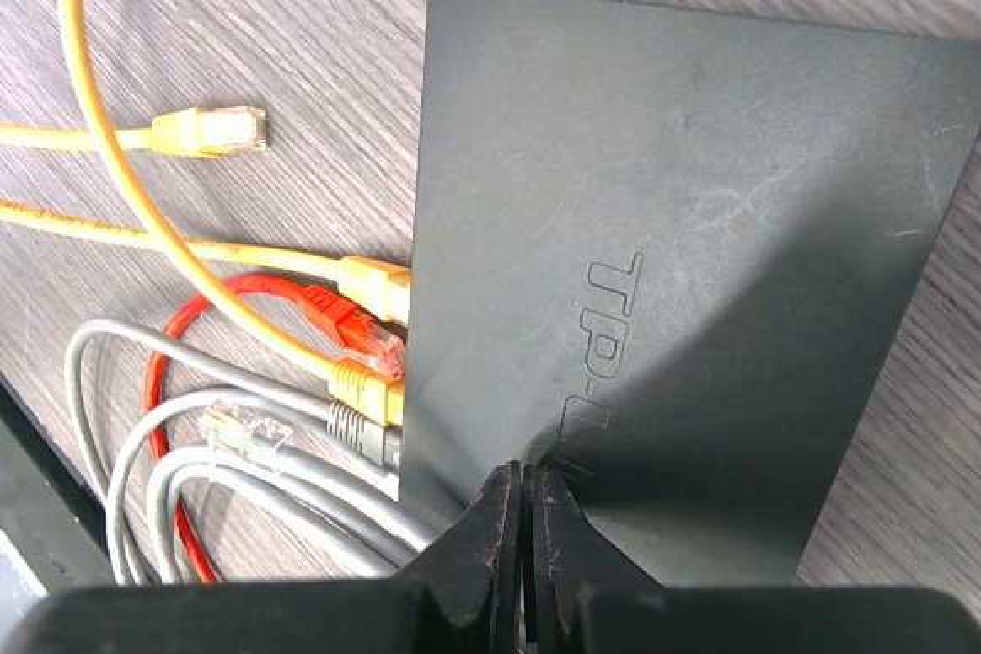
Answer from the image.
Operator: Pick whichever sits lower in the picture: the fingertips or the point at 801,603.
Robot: the point at 801,603
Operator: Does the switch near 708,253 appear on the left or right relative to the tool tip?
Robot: right
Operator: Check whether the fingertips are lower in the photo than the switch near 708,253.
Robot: yes
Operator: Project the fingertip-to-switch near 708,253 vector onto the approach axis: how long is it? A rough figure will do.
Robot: 0.01 metres
